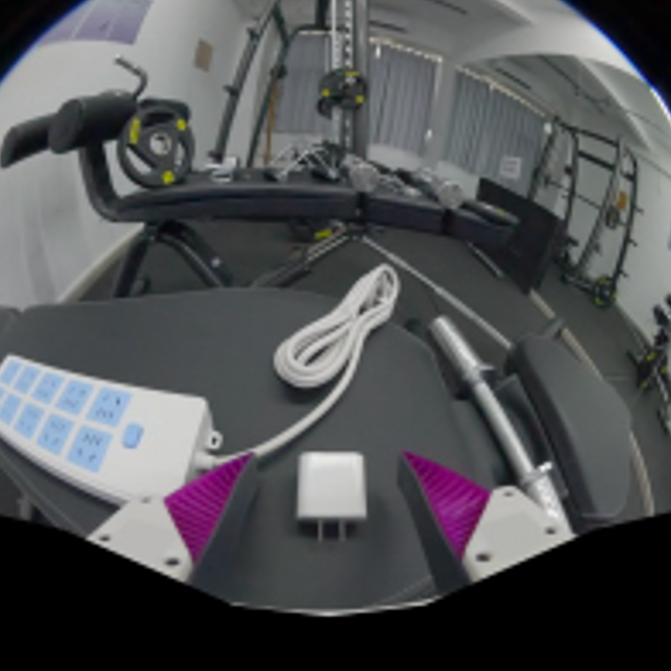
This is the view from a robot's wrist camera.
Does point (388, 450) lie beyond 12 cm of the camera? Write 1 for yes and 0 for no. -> 1
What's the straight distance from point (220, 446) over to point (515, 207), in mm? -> ~2645 mm
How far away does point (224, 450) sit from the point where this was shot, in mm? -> ~211 mm
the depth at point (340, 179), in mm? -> ~713 mm
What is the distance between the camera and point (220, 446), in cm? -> ~21.3 cm
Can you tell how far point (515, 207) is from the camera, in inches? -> ~78.1 in
